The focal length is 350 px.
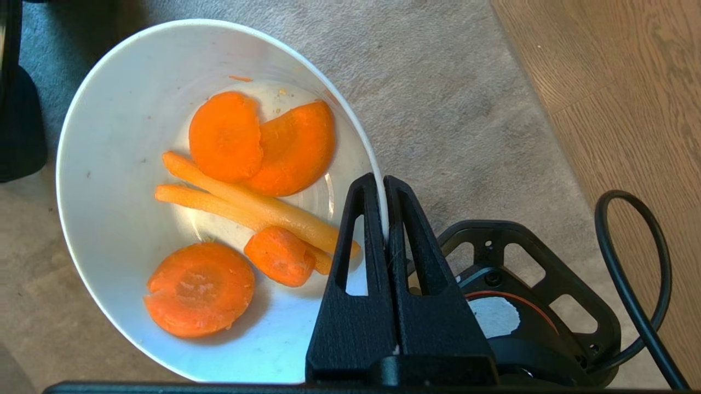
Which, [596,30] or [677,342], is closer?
[596,30]

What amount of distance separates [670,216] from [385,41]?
69.6 cm

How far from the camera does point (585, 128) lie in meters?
0.70

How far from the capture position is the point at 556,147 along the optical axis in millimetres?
712

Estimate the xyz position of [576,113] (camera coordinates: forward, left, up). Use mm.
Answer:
(696, -450, 172)

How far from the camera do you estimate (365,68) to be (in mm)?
716

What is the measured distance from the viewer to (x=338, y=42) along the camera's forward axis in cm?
71.3

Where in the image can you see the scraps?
(241, 208)

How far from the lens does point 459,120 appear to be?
0.72m

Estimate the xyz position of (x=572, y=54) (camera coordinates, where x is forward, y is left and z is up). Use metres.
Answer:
(0.676, -0.429, 0.281)

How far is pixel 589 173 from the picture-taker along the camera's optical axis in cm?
71.7

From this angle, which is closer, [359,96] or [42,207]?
[359,96]

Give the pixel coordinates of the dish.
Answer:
(124,212)

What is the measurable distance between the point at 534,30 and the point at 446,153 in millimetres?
285

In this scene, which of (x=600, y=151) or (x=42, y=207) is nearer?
(x=600, y=151)

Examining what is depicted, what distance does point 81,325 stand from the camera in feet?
3.02

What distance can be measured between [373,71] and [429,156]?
0.688ft

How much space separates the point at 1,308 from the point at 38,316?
0.363 ft

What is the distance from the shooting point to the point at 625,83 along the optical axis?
26.69 inches
